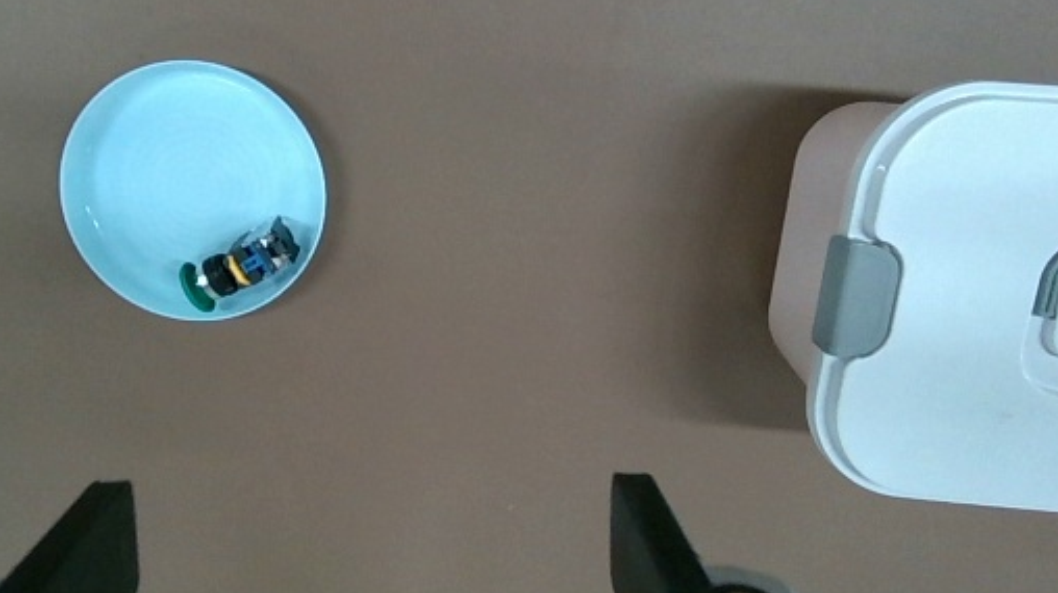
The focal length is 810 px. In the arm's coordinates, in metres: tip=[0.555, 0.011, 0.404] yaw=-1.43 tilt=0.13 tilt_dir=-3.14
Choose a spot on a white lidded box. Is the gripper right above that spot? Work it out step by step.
White lidded box: pixel (975, 306)
Where the gripper would land: (424, 148)
Gap right in the picture ~ 0.290 m
Gap up in the picture ~ -0.061 m
Picture right, in the arm's axes = (cos(yaw), sin(yaw)) = (cos(-1.43), sin(-1.43)) = (0.140, -0.990)
Picture up, in the arm's axes = (-sin(yaw), cos(yaw)) = (0.990, 0.140)
Move = gap right * picture right + gap up * picture up = 0.290 * (0.140, -0.990) + (-0.061) * (0.990, 0.140) = (-0.020, -0.296) m
New position = tip + move = (0.555, 0.011) + (-0.020, -0.296) = (0.535, -0.285) m
Length of the move = sqrt((-0.020)**2 + (-0.296)**2) = 0.297 m
Lined up (within 0.02 m)? 0.297 >= 0.02, so no
